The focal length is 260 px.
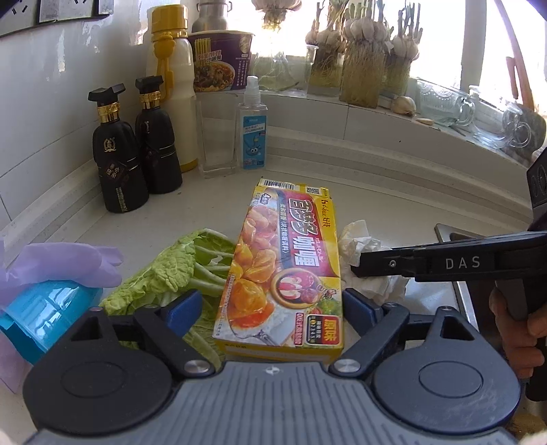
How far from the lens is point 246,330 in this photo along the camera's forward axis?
4.50 inches

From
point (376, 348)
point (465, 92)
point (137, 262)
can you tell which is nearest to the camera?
point (376, 348)

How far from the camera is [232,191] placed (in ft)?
1.03

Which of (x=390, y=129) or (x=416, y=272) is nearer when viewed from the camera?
(x=416, y=272)

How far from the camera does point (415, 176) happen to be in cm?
33.3

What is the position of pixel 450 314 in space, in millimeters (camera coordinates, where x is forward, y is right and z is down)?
(75, 69, 33)

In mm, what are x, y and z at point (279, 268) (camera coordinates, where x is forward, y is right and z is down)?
(145, 2, 23)

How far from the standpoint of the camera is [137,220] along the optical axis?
0.842ft

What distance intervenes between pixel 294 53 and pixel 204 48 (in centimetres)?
14.6

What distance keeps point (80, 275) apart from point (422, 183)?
42.8cm

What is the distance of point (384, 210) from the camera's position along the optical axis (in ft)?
1.00

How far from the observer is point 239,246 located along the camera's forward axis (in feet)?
0.51

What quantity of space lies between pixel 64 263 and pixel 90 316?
78 mm

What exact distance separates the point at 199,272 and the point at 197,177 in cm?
21.4

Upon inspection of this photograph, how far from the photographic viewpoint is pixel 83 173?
0.23m

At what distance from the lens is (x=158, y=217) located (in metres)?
0.26

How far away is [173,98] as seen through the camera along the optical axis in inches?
10.53

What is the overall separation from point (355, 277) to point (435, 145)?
28.0 cm

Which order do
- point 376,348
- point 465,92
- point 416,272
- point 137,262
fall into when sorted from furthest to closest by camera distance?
point 465,92 > point 137,262 > point 416,272 > point 376,348

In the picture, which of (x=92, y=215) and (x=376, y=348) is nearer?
(x=376, y=348)

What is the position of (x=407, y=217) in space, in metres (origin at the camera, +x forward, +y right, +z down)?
(0.298, 0.176, -0.017)

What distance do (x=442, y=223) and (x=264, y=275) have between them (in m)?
0.28

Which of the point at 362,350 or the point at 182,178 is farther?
the point at 182,178
